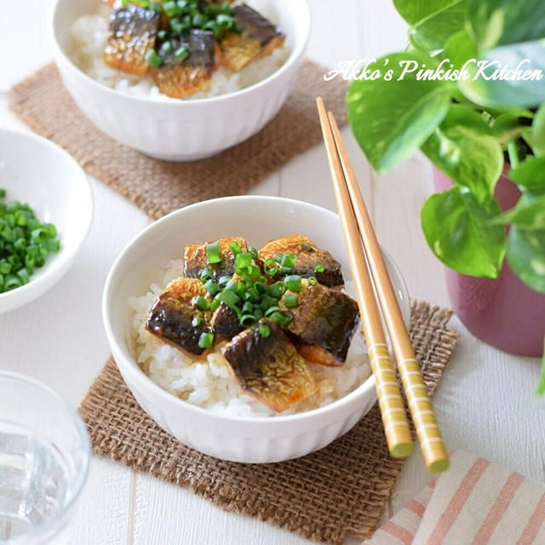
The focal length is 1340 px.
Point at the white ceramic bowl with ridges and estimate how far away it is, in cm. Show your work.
Pixel: (186, 414)
Edge pixels: (194, 204), (271, 460)
Apparent size = sqrt((271 - 194)^2 + (460 - 204)^2) = 267 px
Actual size ≈ 12.2 cm
Depth = focal length * actual size / apparent size = 1340 * 12.2 / 267 = 61.2 cm
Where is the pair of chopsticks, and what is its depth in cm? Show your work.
Pixel: (391, 312)
Edge pixels: (319, 97), (429, 470)
Apparent size = sqrt((429 - 319)^2 + (470 - 97)^2) = 389 px
Actual size ≈ 16.5 cm
Depth = focal length * actual size / apparent size = 1340 * 16.5 / 389 = 56.8 cm
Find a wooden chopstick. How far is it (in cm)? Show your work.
Pixel: (392, 318)
Edge pixels: (328, 114), (440, 469)
Apparent size = sqrt((440 - 328)^2 + (469 - 114)^2) = 372 px
Actual size ≈ 15.5 cm
Depth = focal length * actual size / apparent size = 1340 * 15.5 / 372 = 55.8 cm
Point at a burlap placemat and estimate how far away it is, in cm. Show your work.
Pixel: (283, 486)
Edge pixels: (97, 453), (401, 461)
Apparent size = sqrt((401 - 97)^2 + (461 - 453)^2) = 304 px
Actual size ≈ 14.1 cm
Depth = focal length * actual size / apparent size = 1340 * 14.1 / 304 = 62.2 cm
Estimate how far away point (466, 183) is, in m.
0.544
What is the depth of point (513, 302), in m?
0.640
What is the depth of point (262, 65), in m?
0.779
